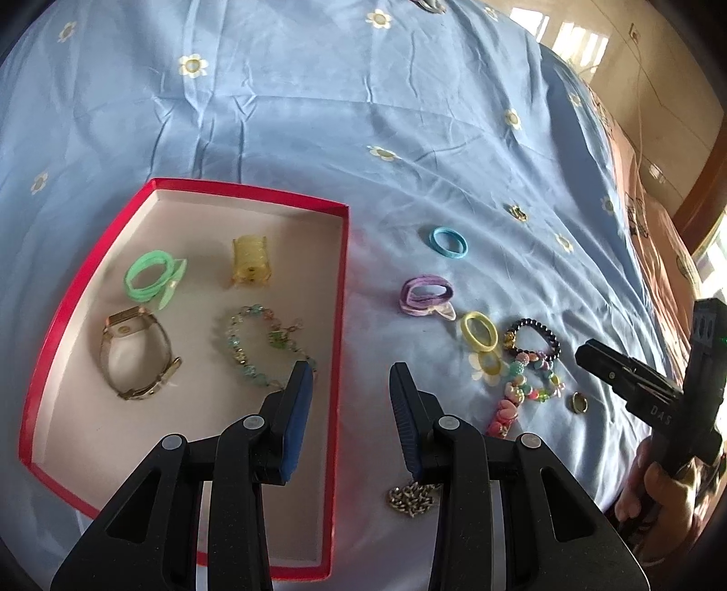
far object the blue sheet near column 318, row 114 vs the spot at column 309, row 475: The blue sheet near column 318, row 114.
the gold watch near column 137, row 358 depth (from camera): 6 inches.
spatial distance the yellow hair clip near column 250, row 262 to the shallow red box near column 337, row 318: 3 inches.
the spot at column 429, row 250 / the spot at column 309, row 475 distance: 9 inches.
camera proximity the spot at column 340, row 280 vs the spot at column 176, row 489: The spot at column 176, row 489.
sensor-to-shallow red box near column 337, row 318 distance: 7 inches.
